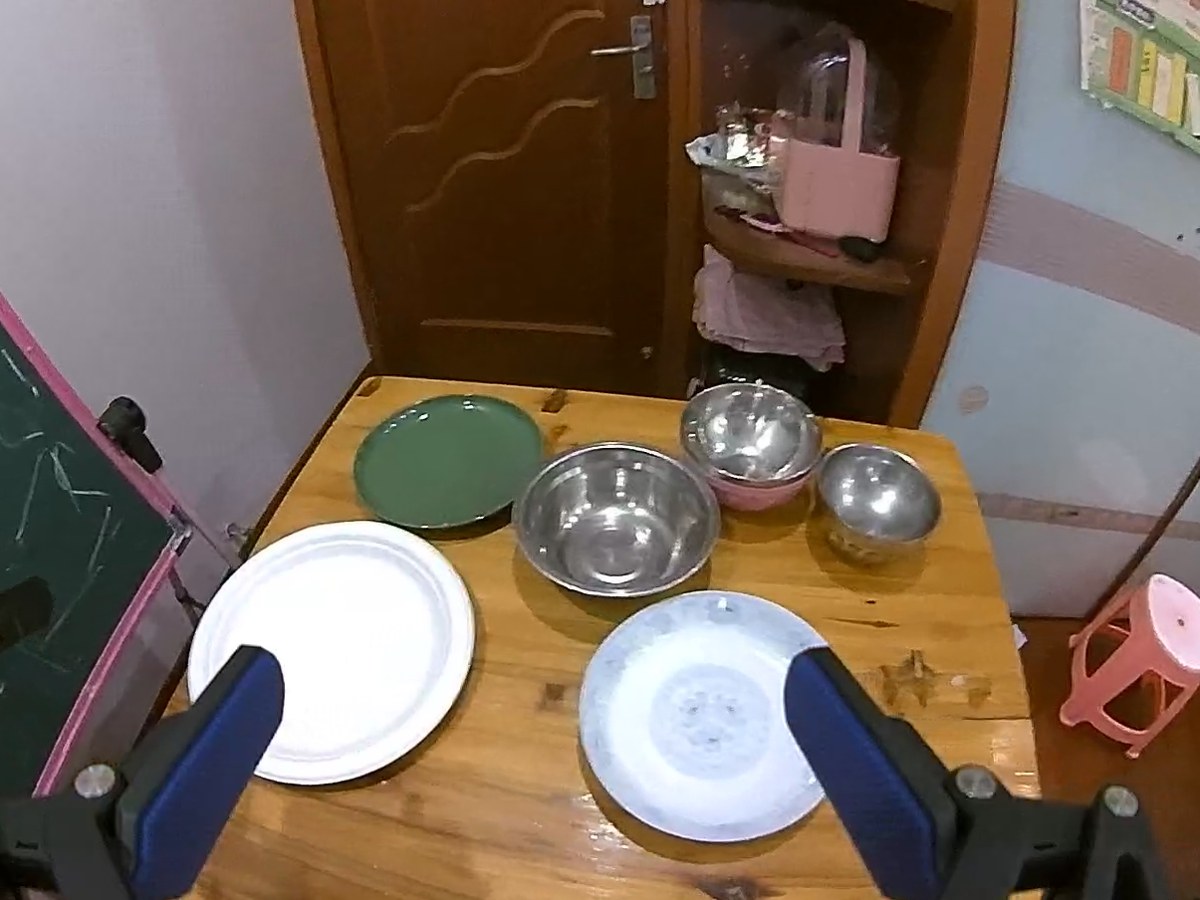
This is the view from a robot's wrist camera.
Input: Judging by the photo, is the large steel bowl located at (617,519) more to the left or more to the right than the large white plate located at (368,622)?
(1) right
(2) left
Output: (1)
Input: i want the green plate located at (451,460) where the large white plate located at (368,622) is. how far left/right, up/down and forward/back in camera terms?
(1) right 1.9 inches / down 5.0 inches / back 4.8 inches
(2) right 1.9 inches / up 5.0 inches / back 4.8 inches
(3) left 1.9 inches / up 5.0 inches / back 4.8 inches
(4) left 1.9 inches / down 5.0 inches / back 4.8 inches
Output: (4)
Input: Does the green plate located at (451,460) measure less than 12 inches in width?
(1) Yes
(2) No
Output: (1)
